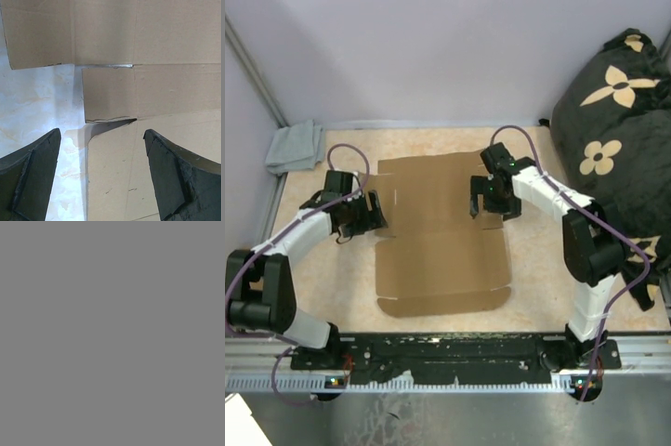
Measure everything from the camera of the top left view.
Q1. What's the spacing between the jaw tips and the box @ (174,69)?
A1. It measures 0.120 meters.

